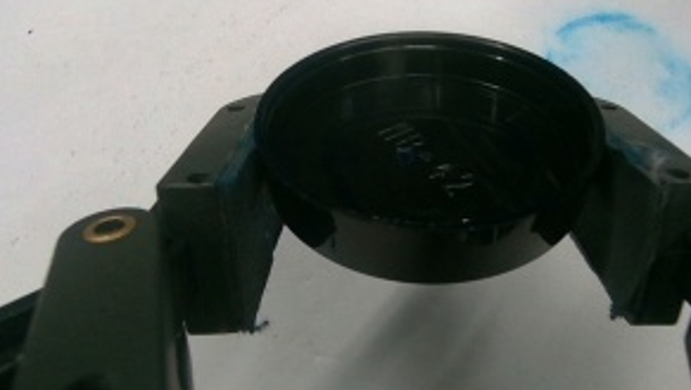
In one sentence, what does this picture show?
A gripper with dark jaws is holding a round, shallow black object, like a cap or lid, over a white surface.
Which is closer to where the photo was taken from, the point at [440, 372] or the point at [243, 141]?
the point at [243, 141]
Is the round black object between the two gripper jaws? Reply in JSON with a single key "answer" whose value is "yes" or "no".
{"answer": "yes"}
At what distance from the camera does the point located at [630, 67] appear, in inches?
5.9 inches
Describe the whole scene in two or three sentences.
Two dark, blocky gripper jaws hold a round, shallow black object with scratched markings on its inner face. Below it is a white surface with a blue smudge toward the upper right. A brass-coloured ring is set into a dark part of the gripper on the left.
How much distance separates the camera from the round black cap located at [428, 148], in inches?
4.1 inches
